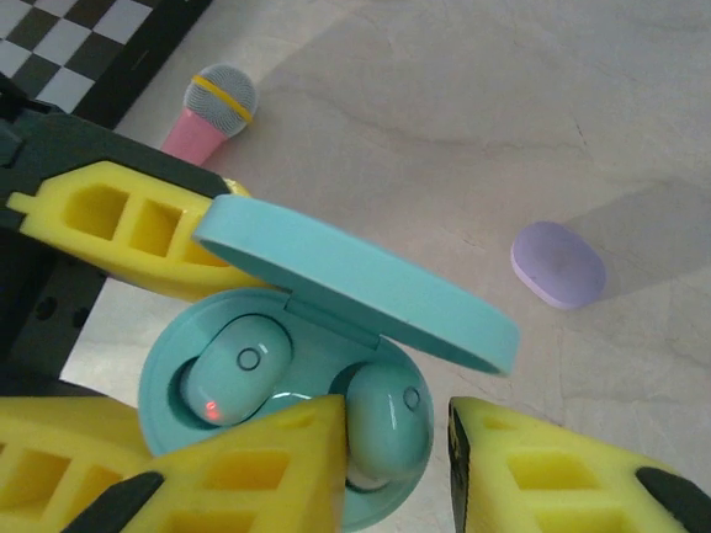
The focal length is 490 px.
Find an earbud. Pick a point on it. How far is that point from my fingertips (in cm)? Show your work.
Where the fingertips would meet: pixel (396, 421), depth ~ 9.3 cm
Earbud: pixel (383, 433), depth ~ 8.4 cm
Ahead = object depth - fingertip depth = 8.4 - 9.3 = -0.9 cm
Right of the fingertips ~ -0.2 cm
Down from the fingertips ~ -0.1 cm
Distance = sqrt(ahead**2 + right**2 + down**2) = sqrt((-0.9)**2 + (-0.2)**2 + (-0.1)**2) = 0.9 cm
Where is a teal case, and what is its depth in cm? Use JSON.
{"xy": [157, 373], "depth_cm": 8.9}
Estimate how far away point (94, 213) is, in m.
0.100
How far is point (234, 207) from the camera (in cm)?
7.1
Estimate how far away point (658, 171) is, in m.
0.326
